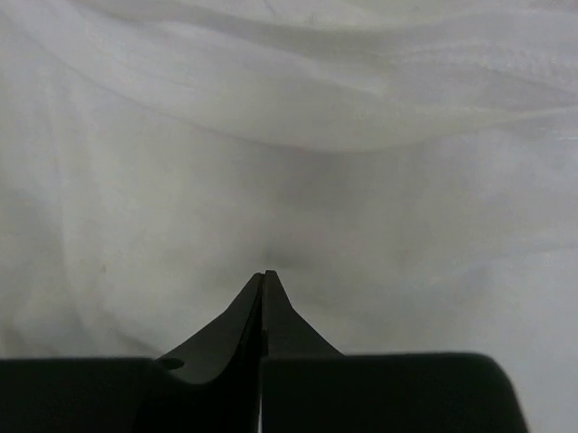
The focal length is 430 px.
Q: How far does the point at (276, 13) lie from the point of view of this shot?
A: about 6.0 in
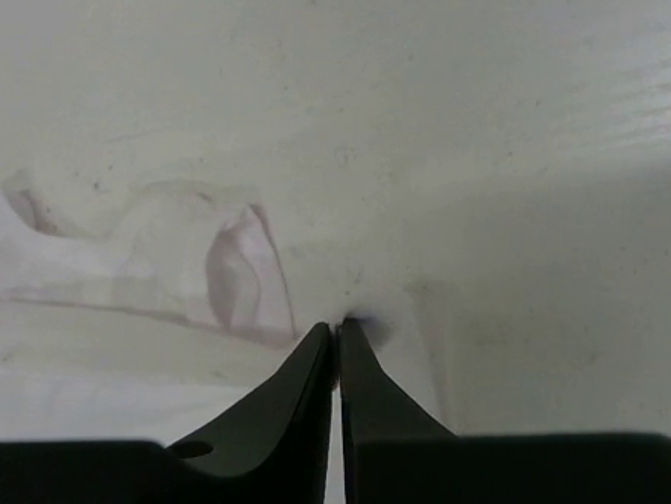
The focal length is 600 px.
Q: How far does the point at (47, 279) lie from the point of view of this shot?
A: about 11.6 in
